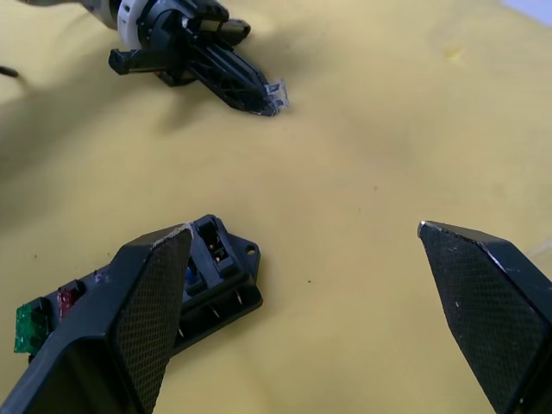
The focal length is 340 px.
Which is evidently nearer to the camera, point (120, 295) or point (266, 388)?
point (120, 295)

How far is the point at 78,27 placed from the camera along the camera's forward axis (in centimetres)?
30.1

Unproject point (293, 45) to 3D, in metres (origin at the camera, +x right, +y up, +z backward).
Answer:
(0.016, 0.132, -0.282)

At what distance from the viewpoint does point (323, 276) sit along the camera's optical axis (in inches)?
6.81

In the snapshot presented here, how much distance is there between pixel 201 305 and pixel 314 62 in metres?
0.209

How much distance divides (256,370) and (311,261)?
0.059m

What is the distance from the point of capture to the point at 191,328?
14.5 cm

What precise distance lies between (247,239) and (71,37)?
255 mm

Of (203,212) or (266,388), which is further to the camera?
(203,212)

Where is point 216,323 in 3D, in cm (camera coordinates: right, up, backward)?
(-2.6, -5.2, -14.8)

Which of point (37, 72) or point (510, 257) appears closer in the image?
point (510, 257)

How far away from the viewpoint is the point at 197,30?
22.2cm

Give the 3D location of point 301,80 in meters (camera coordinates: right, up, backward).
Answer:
(0.020, 0.094, -0.257)

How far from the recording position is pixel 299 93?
0.818 ft

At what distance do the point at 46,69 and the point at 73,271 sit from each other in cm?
18.8

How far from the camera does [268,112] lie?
230mm

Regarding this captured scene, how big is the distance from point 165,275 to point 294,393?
0.096 metres

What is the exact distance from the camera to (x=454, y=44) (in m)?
0.279

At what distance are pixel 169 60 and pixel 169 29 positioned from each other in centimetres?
1.9

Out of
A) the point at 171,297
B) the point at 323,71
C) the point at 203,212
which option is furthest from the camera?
the point at 323,71

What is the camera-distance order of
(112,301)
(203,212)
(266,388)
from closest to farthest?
(112,301)
(266,388)
(203,212)

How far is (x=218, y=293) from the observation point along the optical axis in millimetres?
144

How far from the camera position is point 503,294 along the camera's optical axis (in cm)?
6.6
